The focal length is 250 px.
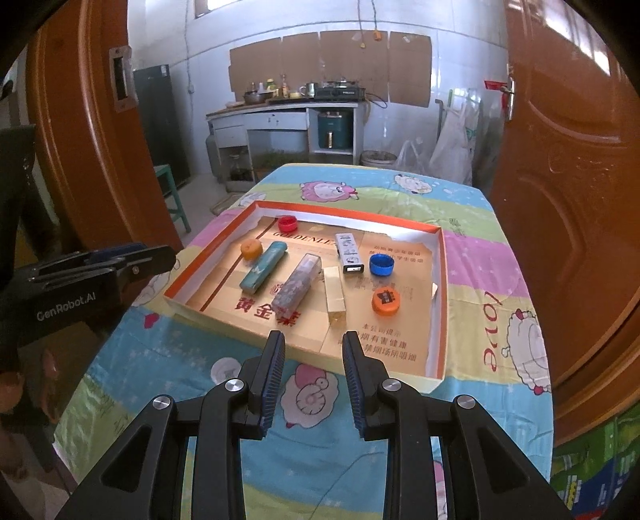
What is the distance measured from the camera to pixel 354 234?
1.178ft

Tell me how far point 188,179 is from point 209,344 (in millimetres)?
2949

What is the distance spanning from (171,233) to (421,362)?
15.43 inches

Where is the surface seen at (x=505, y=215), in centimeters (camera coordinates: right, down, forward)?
(72.3, -22.3, 72.2)

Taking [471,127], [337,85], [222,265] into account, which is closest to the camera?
[222,265]

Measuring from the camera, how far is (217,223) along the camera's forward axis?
0.41 m

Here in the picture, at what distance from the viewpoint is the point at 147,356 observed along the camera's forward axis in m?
0.22

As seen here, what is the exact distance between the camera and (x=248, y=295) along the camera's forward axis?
28.5 centimetres

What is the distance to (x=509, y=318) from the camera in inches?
9.20

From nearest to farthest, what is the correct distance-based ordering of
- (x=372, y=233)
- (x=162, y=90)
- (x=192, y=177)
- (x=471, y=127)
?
(x=372, y=233) → (x=471, y=127) → (x=162, y=90) → (x=192, y=177)

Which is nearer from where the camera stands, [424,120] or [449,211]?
[449,211]

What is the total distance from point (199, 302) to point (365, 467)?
0.837ft

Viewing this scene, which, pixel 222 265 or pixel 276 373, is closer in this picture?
pixel 276 373

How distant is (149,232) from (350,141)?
163.1cm

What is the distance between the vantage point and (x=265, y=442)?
167mm

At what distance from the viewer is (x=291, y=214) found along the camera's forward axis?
0.39 metres

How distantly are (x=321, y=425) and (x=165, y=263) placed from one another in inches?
6.84

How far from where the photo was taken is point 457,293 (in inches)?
10.60

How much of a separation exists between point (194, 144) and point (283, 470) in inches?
120.42

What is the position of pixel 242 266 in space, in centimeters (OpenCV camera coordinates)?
(-9.8, -1.1, 32.0)

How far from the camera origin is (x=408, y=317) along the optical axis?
246 millimetres

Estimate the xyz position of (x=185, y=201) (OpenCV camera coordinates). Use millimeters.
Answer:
(-1261, -705, 2090)

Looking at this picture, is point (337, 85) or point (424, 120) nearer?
point (337, 85)
